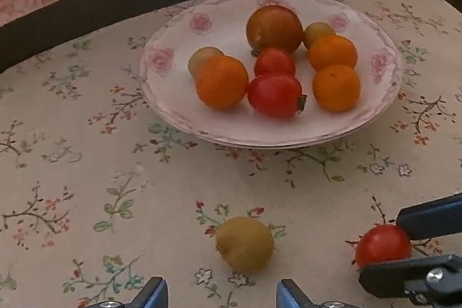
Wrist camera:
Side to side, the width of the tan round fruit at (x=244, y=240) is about 1 inch.
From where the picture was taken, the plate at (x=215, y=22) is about 12 inches away.
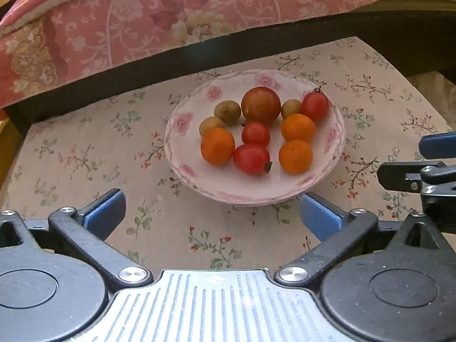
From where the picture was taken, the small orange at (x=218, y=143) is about 10 inches away.
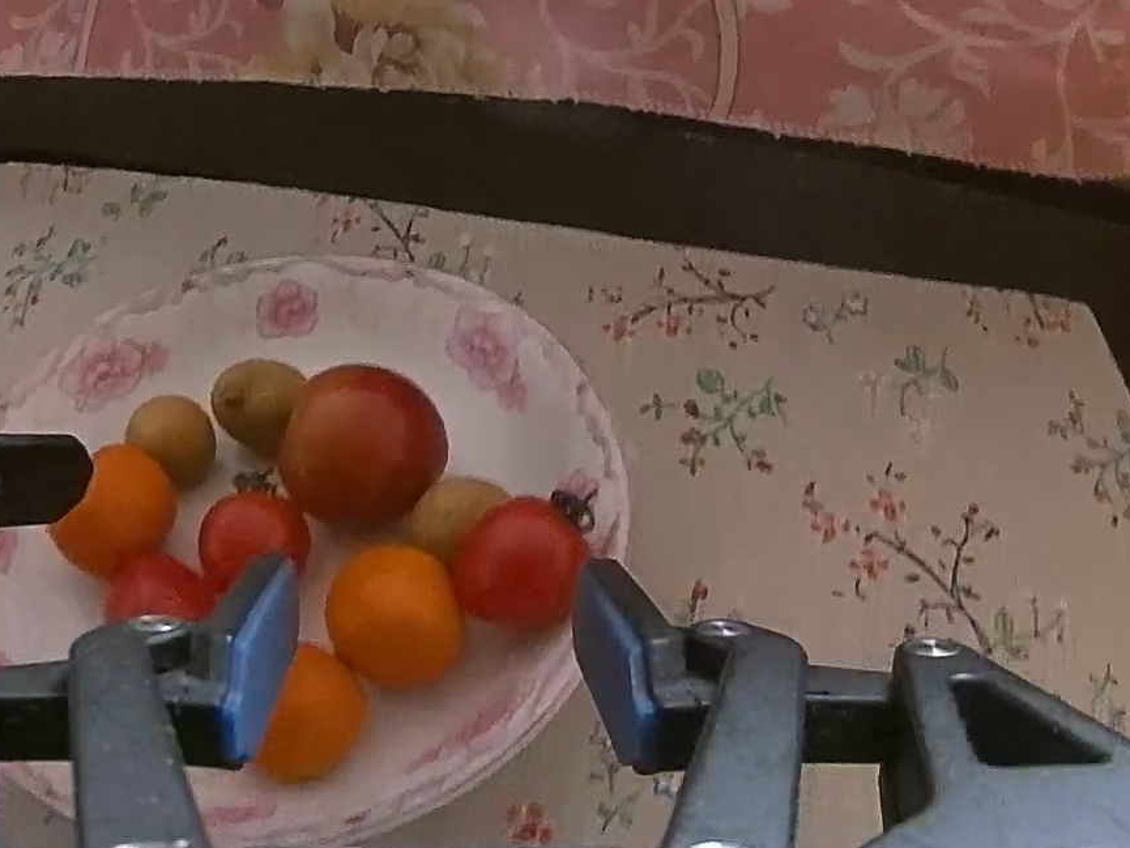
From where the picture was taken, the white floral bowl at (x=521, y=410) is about 10 inches away.
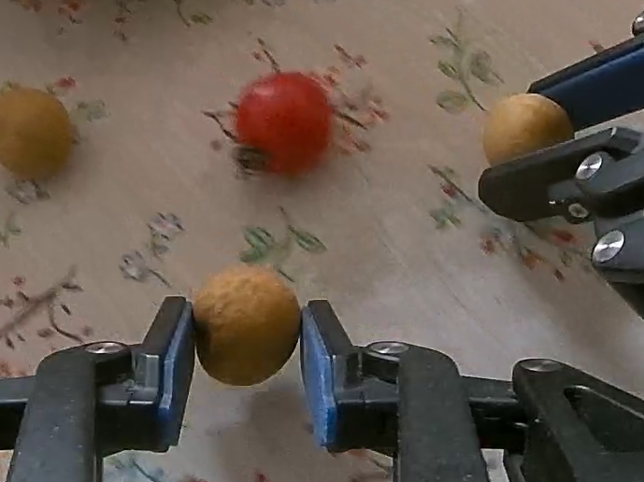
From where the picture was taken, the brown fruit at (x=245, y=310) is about 6 inches away.
